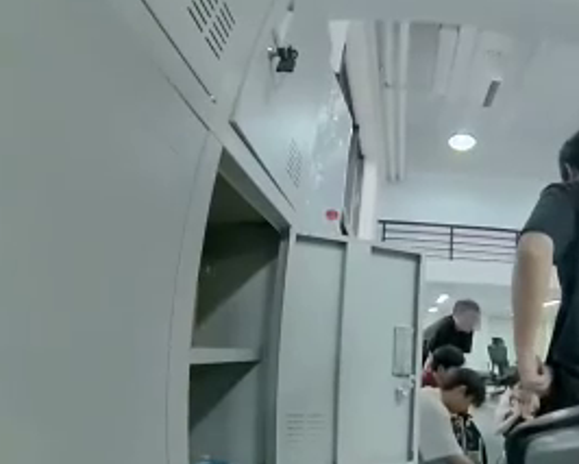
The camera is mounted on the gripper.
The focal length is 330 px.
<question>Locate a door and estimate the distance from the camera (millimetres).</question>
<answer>(349, 351), 535 millimetres</answer>
